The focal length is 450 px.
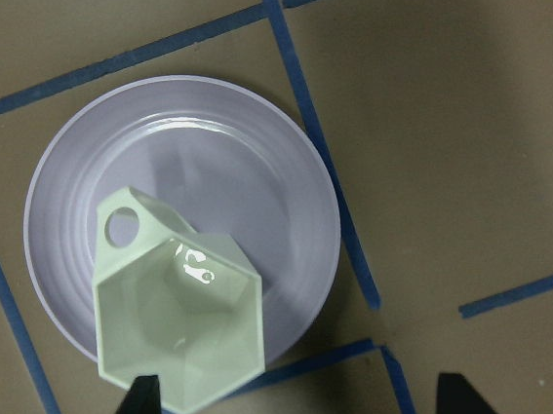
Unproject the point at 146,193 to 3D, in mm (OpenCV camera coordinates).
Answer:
(-86, -9, 298)

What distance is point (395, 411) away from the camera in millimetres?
322

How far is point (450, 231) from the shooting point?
0.312 meters

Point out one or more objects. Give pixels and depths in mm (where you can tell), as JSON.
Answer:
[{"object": "cup", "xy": [180, 332]}, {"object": "plate", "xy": [273, 195], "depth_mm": 301}, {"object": "angular handle", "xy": [138, 225]}]

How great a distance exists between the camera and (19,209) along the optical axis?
0.994 feet

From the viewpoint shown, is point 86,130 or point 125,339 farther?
point 86,130

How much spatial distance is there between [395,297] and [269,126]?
14.7 centimetres

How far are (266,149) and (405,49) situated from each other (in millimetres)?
113

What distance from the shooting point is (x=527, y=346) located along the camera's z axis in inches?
12.62

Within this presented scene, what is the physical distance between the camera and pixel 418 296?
0.315 m

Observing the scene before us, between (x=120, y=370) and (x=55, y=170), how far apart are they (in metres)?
0.136

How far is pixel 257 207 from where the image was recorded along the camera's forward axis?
302 millimetres

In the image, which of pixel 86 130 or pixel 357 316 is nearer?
pixel 86 130

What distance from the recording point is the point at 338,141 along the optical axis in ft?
0.999

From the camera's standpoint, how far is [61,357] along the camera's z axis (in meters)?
0.312

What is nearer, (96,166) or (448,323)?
(96,166)

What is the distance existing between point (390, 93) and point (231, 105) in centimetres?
10.6

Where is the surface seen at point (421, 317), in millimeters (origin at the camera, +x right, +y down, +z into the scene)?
(102, 77, 317)
